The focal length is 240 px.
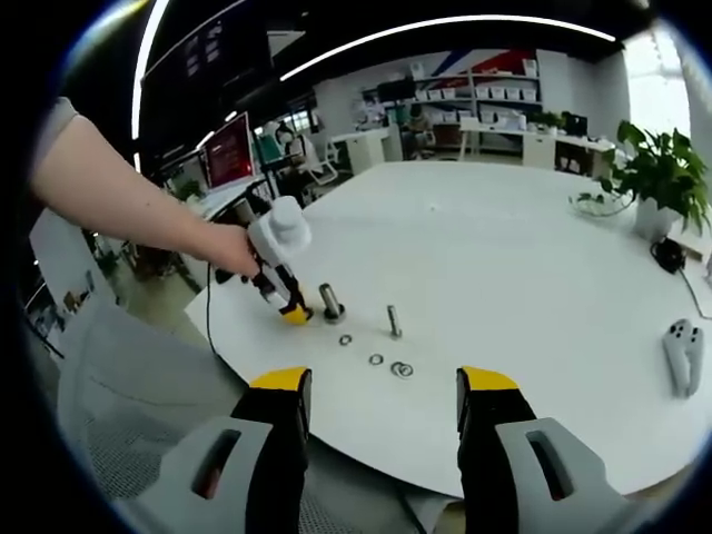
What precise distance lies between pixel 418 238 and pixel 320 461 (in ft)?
1.503

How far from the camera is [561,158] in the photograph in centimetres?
248.2

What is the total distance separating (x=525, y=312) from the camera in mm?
299

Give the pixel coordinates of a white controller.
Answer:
(681, 353)

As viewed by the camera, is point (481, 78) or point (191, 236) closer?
point (191, 236)

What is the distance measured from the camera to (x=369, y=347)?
1.035 feet

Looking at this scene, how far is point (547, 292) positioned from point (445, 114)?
5.392 meters

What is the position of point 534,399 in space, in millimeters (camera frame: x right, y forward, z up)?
(187, 195, -155)

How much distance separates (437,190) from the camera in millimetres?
734

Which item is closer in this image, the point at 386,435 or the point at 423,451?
the point at 423,451

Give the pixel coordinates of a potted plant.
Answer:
(662, 167)

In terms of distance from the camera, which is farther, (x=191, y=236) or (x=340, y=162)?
(x=340, y=162)

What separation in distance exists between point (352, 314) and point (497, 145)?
519.2cm

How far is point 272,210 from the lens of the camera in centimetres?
25.7

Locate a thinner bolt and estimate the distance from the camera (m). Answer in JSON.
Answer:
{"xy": [394, 319], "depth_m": 0.300}

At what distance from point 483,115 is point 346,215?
498.8cm

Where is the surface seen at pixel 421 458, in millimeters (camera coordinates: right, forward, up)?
(48, 181, -199)

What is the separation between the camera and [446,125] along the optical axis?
168.05 inches

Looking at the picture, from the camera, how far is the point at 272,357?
32.6 centimetres

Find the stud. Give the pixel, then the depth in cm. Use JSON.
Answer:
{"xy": [332, 300], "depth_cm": 34.3}

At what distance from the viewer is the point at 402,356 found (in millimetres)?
293
